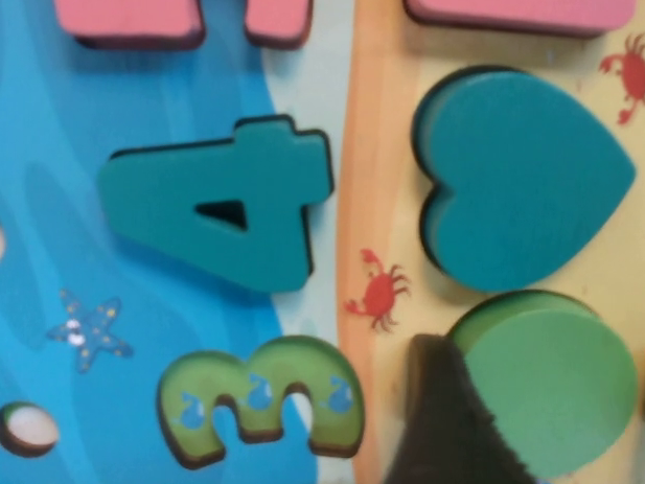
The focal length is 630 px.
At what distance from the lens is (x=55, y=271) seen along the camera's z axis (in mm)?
113

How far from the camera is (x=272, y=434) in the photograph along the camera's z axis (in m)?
0.123

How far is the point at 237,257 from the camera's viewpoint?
4.14 inches

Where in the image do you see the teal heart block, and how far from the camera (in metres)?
(528, 177), 0.102 metres

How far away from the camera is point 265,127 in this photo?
3.95 inches

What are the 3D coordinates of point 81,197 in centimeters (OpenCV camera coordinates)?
(-4.1, -0.8, 10.9)

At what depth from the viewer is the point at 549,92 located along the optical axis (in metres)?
0.099

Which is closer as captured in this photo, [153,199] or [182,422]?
[153,199]

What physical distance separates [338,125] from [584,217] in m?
0.043

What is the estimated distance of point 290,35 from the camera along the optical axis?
9.5 centimetres

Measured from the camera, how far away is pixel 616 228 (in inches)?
4.39

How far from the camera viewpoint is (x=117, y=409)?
121 mm

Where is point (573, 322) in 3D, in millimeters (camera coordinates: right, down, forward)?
(43, 14, 109)

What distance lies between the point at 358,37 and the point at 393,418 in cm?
7.0

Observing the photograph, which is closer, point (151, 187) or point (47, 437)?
point (151, 187)

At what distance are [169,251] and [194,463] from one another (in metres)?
0.046

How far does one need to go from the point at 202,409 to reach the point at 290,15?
7.4 cm

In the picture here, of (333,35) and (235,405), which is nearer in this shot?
(333,35)
